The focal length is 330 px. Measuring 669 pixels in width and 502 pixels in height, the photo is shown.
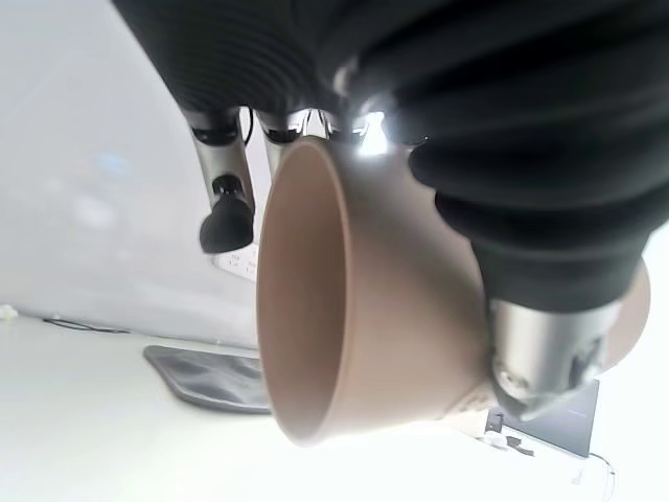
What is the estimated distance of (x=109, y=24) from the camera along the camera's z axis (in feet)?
1.590

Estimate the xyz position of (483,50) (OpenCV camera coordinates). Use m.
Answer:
(0.020, -0.031, 0.046)

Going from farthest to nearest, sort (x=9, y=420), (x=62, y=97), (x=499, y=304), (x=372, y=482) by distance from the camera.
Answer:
(x=62, y=97) > (x=372, y=482) > (x=9, y=420) > (x=499, y=304)

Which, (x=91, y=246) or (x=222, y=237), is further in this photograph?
(x=91, y=246)

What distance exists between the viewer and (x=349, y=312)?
75mm

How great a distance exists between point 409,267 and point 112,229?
57.3 centimetres

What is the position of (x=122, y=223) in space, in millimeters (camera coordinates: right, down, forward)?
(-347, -70, 520)

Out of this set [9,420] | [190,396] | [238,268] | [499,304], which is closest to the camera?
[499,304]

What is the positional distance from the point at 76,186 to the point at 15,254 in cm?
12.1

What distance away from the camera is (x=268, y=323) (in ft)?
0.486

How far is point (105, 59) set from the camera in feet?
1.593

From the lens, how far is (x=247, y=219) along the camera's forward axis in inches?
5.08

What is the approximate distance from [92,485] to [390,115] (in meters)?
0.225

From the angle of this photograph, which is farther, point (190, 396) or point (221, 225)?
point (190, 396)

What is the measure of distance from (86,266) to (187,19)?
56.1cm

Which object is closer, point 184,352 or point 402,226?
point 402,226

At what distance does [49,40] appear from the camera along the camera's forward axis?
441mm

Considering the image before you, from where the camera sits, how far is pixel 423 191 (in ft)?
0.294

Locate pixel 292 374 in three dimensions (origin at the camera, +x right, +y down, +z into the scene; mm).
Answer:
(-21, 45, 137)

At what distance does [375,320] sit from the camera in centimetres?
7.6

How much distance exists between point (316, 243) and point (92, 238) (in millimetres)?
503

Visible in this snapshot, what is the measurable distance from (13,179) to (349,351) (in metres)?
0.580

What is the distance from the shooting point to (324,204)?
0.140 meters
